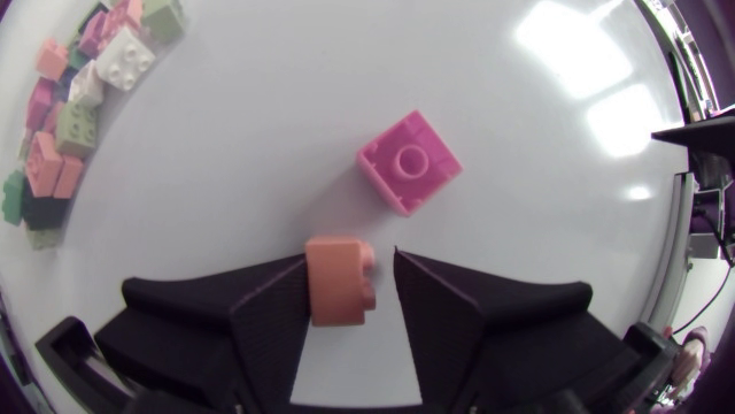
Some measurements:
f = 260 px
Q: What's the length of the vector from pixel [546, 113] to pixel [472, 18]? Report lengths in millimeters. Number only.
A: 78
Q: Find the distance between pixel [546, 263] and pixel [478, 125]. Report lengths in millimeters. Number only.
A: 92
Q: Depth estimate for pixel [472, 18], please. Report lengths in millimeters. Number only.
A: 133
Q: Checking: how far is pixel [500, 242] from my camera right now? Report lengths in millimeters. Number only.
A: 120
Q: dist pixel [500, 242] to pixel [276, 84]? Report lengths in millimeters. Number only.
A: 142
